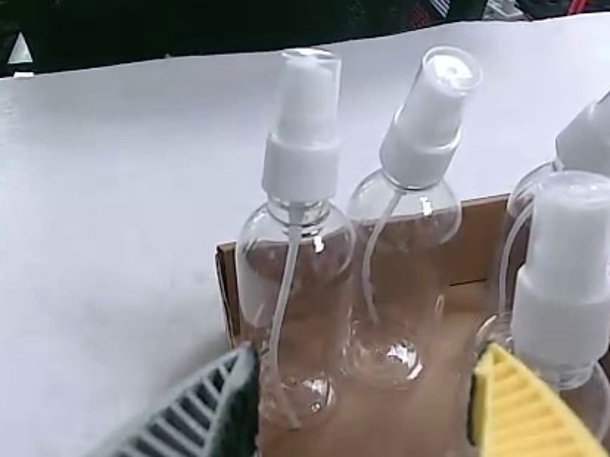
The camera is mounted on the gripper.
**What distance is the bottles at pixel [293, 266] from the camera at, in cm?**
Approximately 21.8 centimeters.

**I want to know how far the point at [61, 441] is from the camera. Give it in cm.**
Somewhere near 27.8 centimeters.

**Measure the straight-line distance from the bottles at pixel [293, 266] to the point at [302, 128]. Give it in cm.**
Straight line: 4.9 centimeters.

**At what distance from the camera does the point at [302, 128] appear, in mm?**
Estimated at 193 millimeters.

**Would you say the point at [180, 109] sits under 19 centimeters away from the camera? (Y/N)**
N

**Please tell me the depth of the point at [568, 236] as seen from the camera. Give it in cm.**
Its depth is about 14.6 centimeters.

